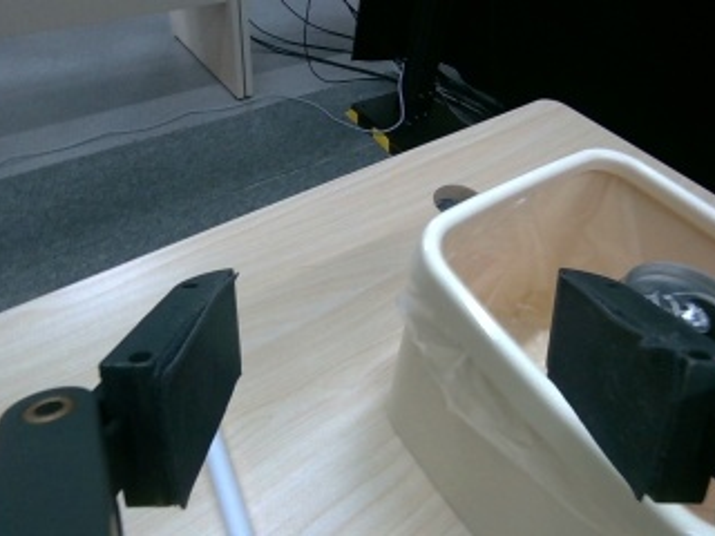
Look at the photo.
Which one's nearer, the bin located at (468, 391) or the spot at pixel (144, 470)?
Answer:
That's the spot at pixel (144, 470).
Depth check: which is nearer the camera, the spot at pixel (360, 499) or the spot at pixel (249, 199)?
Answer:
Going with the spot at pixel (360, 499).
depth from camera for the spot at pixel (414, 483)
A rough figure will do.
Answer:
It's 285 millimeters away.
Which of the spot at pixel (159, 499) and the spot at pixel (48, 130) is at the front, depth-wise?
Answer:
Should be the spot at pixel (159, 499).
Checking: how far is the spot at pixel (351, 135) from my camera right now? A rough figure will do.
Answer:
The spot at pixel (351, 135) sits about 1621 millimeters away.
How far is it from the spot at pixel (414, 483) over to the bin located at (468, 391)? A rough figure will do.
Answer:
Approximately 120 millimeters.
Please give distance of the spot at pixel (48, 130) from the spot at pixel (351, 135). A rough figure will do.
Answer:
Around 942 millimeters, point to point.
